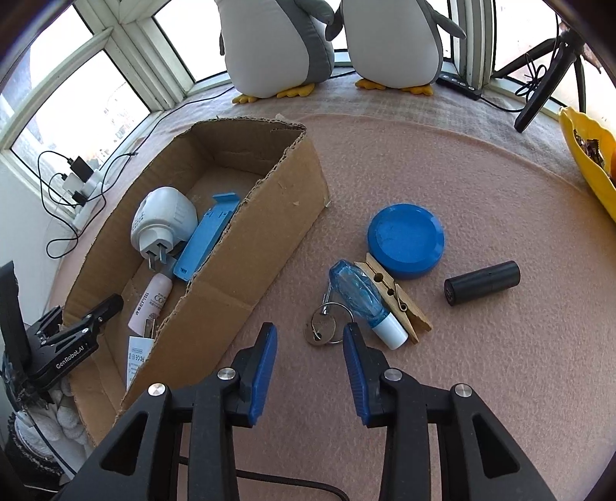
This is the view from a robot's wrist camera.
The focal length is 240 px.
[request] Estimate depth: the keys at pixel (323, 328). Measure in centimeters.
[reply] 13.7cm
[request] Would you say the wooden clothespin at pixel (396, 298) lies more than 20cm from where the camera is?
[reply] No
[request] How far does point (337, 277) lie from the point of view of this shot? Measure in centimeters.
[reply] 12.0cm
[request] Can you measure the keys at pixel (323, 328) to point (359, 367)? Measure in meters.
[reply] 0.055m
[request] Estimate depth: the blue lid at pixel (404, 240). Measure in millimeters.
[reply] 134mm
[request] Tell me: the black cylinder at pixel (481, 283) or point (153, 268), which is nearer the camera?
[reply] The black cylinder at pixel (481, 283)
